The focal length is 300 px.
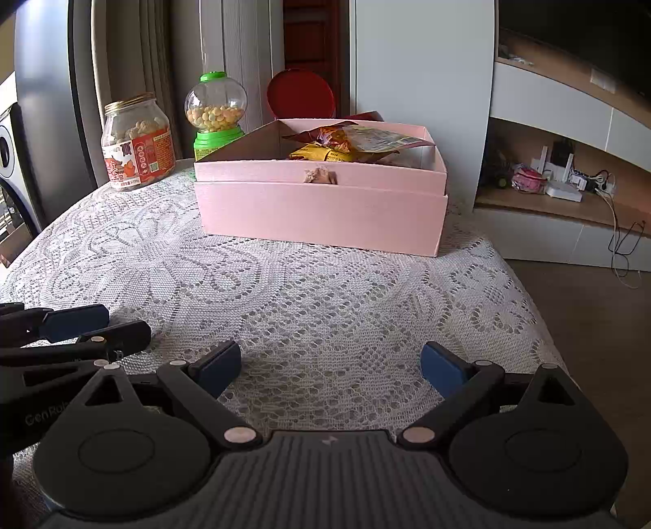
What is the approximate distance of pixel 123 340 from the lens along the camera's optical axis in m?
0.132

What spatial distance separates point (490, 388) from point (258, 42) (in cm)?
88.7

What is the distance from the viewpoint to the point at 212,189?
227mm

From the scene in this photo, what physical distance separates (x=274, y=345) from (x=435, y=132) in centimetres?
92.1

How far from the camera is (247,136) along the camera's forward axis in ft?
0.969

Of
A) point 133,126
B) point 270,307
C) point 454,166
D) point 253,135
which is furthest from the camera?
point 454,166

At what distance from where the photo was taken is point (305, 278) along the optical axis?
0.205 m

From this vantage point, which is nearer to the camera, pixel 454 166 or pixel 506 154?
pixel 454 166

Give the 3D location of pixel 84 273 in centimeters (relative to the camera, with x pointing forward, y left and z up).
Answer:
(21.2, 22.4, 0.1)

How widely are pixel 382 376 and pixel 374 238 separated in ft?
0.366

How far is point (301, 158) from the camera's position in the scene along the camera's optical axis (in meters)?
0.285

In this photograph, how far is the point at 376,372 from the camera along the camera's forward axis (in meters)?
0.146

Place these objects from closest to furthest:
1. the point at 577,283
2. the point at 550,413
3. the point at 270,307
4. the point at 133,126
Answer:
the point at 550,413
the point at 270,307
the point at 133,126
the point at 577,283

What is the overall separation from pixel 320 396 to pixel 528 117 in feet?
3.592

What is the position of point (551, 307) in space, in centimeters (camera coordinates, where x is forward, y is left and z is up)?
(92.7, -84.3, -12.4)

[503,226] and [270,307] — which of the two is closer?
[270,307]

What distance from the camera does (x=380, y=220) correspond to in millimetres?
215

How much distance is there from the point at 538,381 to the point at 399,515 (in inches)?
2.31

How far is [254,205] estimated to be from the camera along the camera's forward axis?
0.749 feet

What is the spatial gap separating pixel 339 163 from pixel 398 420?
16.2cm

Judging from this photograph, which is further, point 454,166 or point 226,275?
point 454,166

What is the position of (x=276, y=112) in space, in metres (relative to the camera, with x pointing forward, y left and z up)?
(0.698, 0.137, 0.418)

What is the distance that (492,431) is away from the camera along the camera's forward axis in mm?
52
